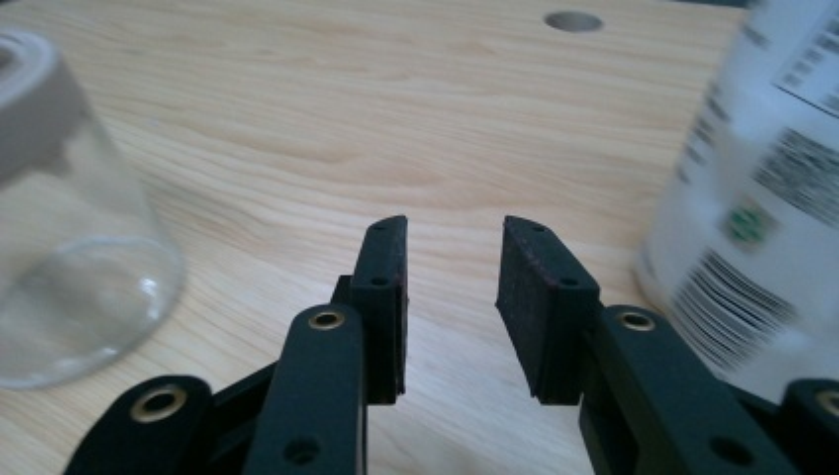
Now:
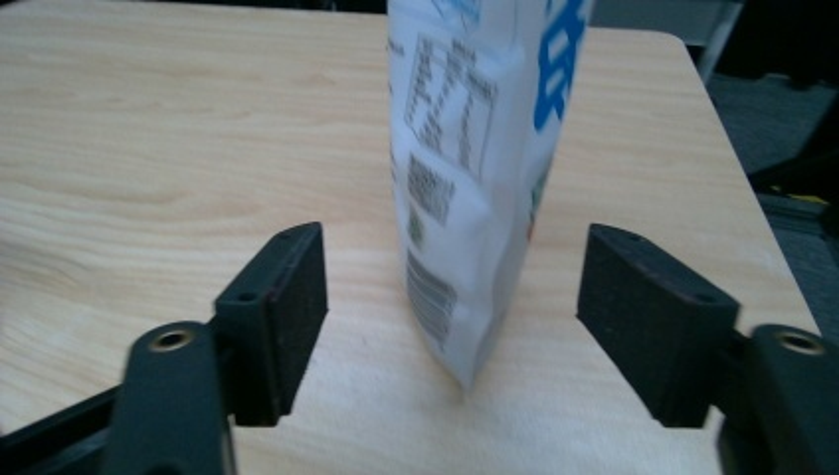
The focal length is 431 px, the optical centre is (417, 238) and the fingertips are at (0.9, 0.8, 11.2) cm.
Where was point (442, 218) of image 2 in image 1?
[834, 216]
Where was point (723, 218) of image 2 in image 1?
out of view
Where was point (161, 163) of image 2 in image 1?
[323, 120]
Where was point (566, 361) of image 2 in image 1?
out of view
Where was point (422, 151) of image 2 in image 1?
[820, 126]
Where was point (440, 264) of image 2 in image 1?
[785, 276]
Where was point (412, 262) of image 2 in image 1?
[714, 266]
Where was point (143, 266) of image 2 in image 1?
[322, 228]
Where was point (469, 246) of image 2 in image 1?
out of view
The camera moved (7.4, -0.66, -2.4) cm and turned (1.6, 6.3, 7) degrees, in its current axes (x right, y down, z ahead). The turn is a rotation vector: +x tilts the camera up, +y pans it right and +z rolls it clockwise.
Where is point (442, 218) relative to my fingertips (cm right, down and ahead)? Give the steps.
Same point in image 1: (834, 216)
Lens distortion: small
With the camera's turn undone = (834, 216) rotated by (-1.6, -6.3, -7) degrees = (746, 186)
Shift in x = 746 - 442 = 304 px
Pixels from centre = 746 - 417 = 329 px
Depth = (focal length * move right - pixels from centre * move ahead) / shift = (431 * 7.4 - 329 * (-2.4)) / 304 = (3189.4 - (-789.6)) / 304 = 3979 / 304 = 13.1 cm
Right of the camera = (x - centre x) * depth / focal length = (442 - 417) * 13.1 / 431 = 0.8 cm
Down from the camera = (y - centre y) * depth / focal length = (218 - 238) * 13.1 / 431 = -0.6 cm
Offset = (right, down, depth) - fingertips = (0.8, -0.6, 13.1) - (0.9, 0.8, 11.2) = (-0.1, -1.4, 1.9) cm
Would the fingertips close on that exact spot? no
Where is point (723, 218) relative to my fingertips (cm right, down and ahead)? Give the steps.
Same point in image 1: out of view, so can't triangulate
Estimated depth: about 22.8 cm
Right of the camera = (x - centre x) * depth / focal length = (723 - 417) * 22.8 / 431 = 16.2 cm
Down from the camera = (y - centre y) * depth / focal length = (218 - 238) * 22.8 / 431 = -1.1 cm
Offset = (right, down, depth) - fingertips = (16.2, -1.1, 22.8) - (0.9, 0.8, 11.2) = (15.3, -1.9, 11.6) cm
Would the fingertips close on that exact spot? no
